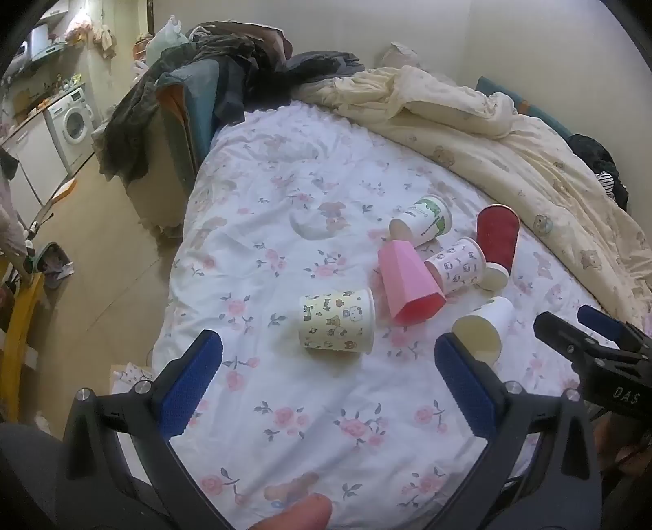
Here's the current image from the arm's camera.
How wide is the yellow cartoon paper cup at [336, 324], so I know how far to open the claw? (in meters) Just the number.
0.068

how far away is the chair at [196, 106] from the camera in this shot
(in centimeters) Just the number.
38.4

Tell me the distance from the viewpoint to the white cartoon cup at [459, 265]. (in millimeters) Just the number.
289

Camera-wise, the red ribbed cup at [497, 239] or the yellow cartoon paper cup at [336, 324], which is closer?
yellow cartoon paper cup

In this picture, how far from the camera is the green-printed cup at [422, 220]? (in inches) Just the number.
13.2

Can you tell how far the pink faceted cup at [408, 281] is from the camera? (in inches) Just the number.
10.5

